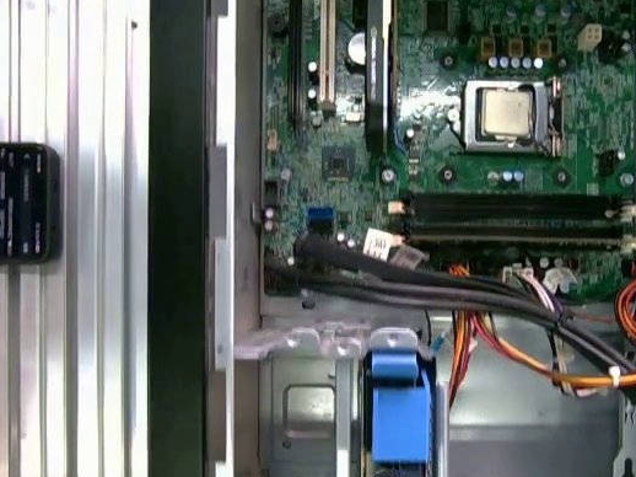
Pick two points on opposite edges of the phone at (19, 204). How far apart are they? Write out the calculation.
Actual span: about 7.8 cm
Edge pixels: (19, 143), (19, 262)
Apparent span = 262 - 143 = 119 px
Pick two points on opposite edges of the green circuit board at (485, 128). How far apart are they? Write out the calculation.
Actual span: about 24.4 cm
Edge pixels: (264, 128), (635, 128)
Apparent span = 635 - 264 = 371 px
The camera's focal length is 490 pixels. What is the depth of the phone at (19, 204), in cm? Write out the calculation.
Distance from the camera = focal length * actual span / apparent span = 490 * 7.8 / 119 = 32.1 cm
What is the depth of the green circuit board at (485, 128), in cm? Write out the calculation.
Distance from the camera = focal length * actual span / apparent span = 490 * 24.4 / 371 = 32.2 cm
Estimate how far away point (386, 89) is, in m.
0.246
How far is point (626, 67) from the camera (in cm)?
31.7
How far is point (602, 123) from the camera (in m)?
0.317
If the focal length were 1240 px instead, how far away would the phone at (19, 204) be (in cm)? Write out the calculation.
Distance from the camera = focal length * actual span / apparent span = 1240 * 7.8 / 119 = 81.3 cm
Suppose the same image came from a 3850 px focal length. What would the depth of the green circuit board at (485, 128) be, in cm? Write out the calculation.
Distance from the camera = focal length * actual span / apparent span = 3850 * 24.4 / 371 = 253.2 cm
